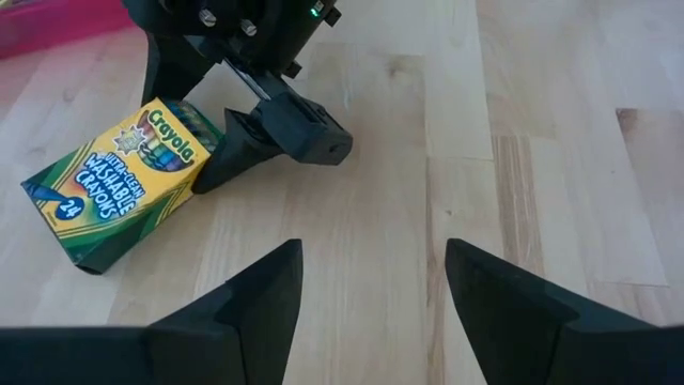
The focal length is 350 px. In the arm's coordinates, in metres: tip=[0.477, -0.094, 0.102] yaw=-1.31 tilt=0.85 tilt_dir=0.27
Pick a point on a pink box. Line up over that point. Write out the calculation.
Pink box: at (41, 22)
Spot straight below the gripper: (364, 313)
Error right in the picture ≈ -0.265 m
Error up in the picture ≈ 0.228 m
Picture right, in the arm's axes = (cos(yaw), sin(yaw)) = (cos(-1.31), sin(-1.31)) = (0.258, -0.966)
Picture up, in the arm's axes = (-sin(yaw), cos(yaw)) = (0.966, 0.258)
Move = error right × picture right + error up × picture up = -0.265 × (0.258, -0.966) + 0.228 × (0.966, 0.258) = (0.152, 0.315) m
New position = tip + move = (0.477, -0.094) + (0.152, 0.315) = (0.629, 0.221) m
Length of the move = √(0.152² + 0.315²) = 0.350 m
Lined up before the move (within 0.02 m)? 0.350 ≥ 0.02, so no
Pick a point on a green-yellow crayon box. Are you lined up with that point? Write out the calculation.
Green-yellow crayon box: at (110, 190)
Spot straight below the gripper: (364, 313)
Error right in the picture ≈ -0.155 m
Error up in the picture ≈ 0.067 m
Picture right, in the arm's axes = (cos(yaw), sin(yaw)) = (cos(-1.31), sin(-1.31)) = (0.258, -0.966)
Picture up, in the arm's axes = (-sin(yaw), cos(yaw)) = (0.966, 0.258)
Move = error right × picture right + error up × picture up = -0.155 × (0.258, -0.966) + 0.067 × (0.966, 0.258) = (0.025, 0.167) m
New position = tip + move = (0.477, -0.094) + (0.025, 0.167) = (0.502, 0.073) m
Length of the move = √(0.025² + 0.167²) = 0.169 m
Lined up (within 0.02 m)? 0.169 ≥ 0.02, so no
